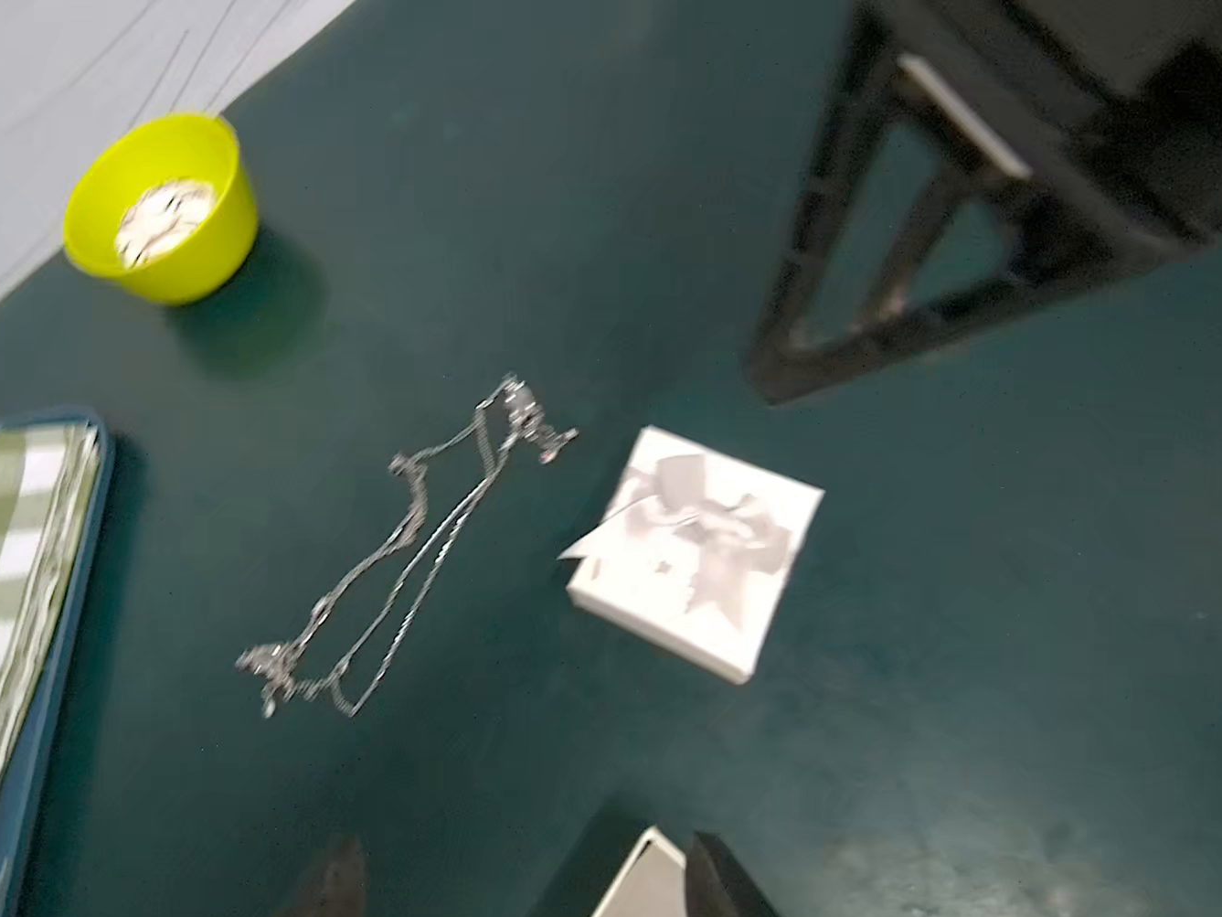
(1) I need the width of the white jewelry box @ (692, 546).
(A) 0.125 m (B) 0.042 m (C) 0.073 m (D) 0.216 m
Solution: (C) 0.073 m
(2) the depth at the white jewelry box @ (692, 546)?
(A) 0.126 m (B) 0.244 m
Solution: (B) 0.244 m
